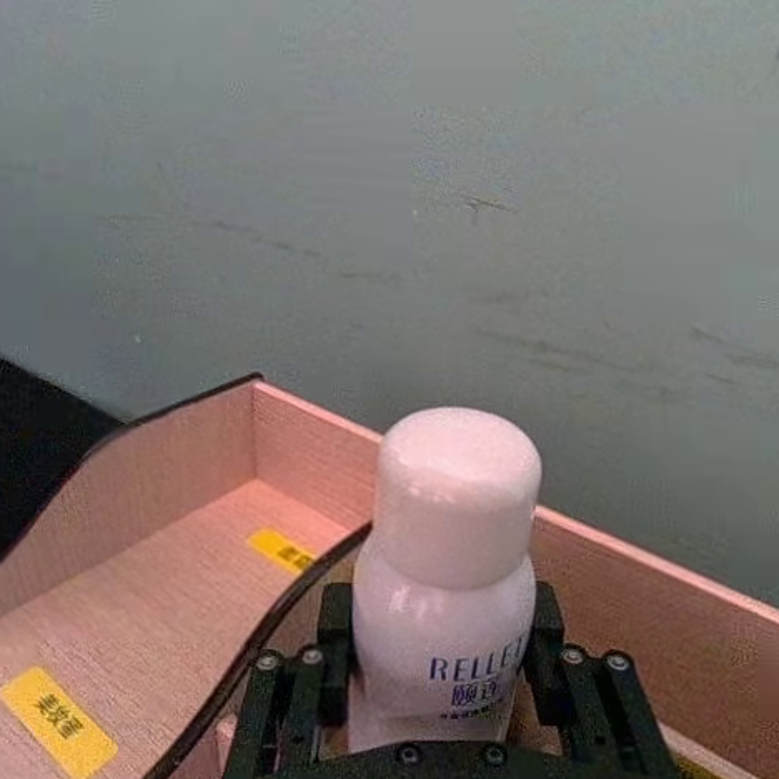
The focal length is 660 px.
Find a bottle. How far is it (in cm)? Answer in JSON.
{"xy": [441, 583], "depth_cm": 12.7}
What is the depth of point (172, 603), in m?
0.255
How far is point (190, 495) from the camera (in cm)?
30.0
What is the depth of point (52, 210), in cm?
49.5
